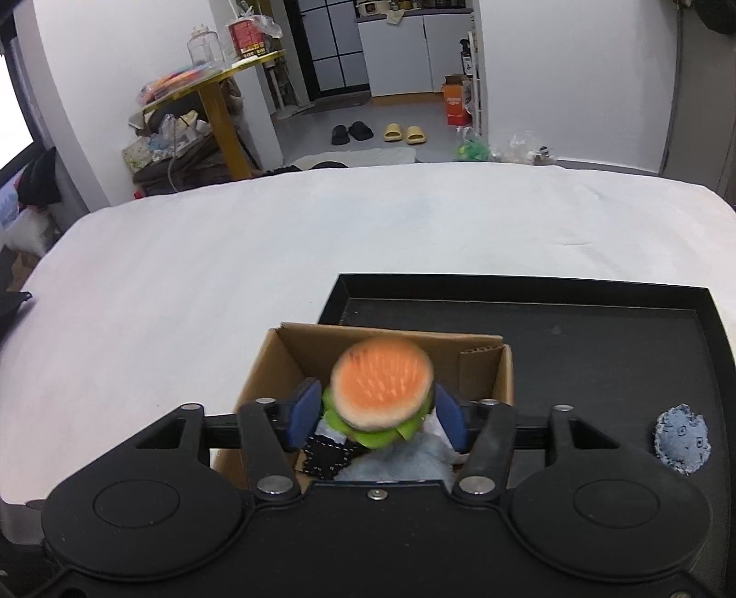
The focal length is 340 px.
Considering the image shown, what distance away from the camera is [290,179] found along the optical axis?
610 millimetres

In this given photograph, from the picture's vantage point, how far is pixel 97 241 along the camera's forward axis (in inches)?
26.88

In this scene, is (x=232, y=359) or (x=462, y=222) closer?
(x=232, y=359)

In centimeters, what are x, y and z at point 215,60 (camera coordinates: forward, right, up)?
(86.4, -54.5, 83.3)

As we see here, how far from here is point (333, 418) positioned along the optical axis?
0.135 meters

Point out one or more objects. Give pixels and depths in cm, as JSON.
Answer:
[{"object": "white table", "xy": [276, 249], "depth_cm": 45.8}, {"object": "black tray", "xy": [575, 331], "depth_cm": 27.6}, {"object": "cluttered yellow side table", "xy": [216, 88], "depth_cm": 85.1}, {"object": "plush burger", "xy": [382, 391], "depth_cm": 13.0}]

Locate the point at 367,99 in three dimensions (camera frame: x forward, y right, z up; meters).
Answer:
(2.430, -0.053, 1.649)

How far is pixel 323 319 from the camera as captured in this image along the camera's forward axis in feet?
1.004

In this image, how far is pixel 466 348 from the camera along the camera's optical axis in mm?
188

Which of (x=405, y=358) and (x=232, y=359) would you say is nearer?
(x=405, y=358)

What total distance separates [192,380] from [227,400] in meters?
0.059

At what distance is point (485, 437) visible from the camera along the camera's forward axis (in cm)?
8.0

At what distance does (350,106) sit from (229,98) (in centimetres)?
142.7

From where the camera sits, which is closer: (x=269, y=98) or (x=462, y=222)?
(x=462, y=222)

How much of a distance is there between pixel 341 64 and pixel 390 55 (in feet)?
2.405

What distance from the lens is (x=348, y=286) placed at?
34.6cm

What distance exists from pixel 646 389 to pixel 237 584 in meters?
0.315

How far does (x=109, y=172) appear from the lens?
3.571ft
